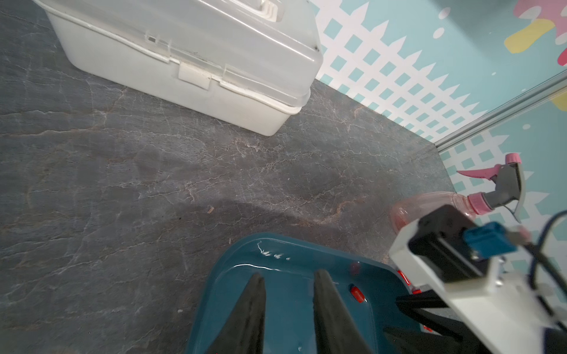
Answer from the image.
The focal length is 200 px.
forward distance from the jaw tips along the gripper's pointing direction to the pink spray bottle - 18.4 centimeters
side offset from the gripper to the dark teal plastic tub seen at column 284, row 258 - left by 0.1 centimeters
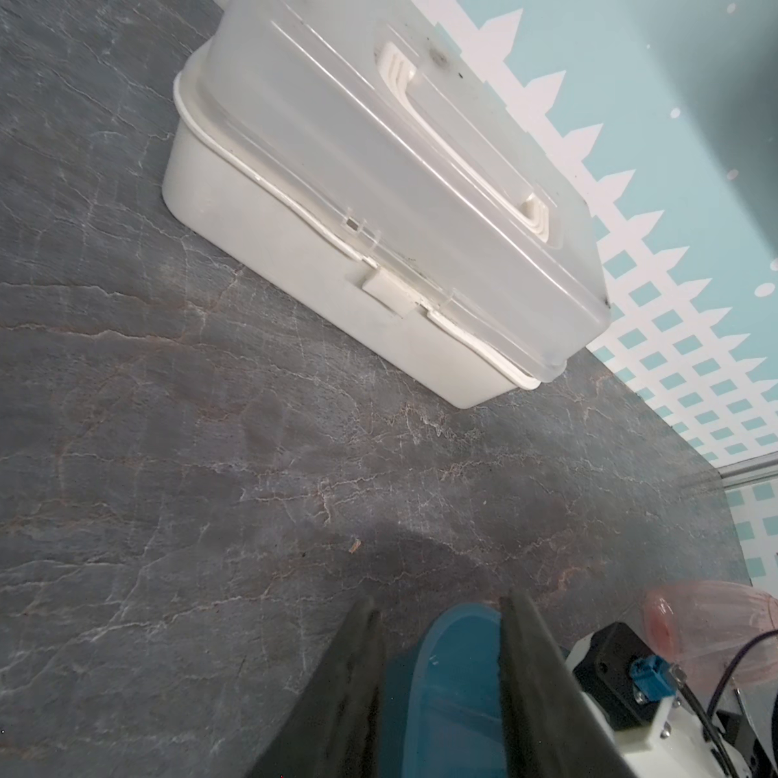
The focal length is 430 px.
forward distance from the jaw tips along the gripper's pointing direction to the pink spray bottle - 20.0 centimeters
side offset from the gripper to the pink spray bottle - right by 24.7 centimeters
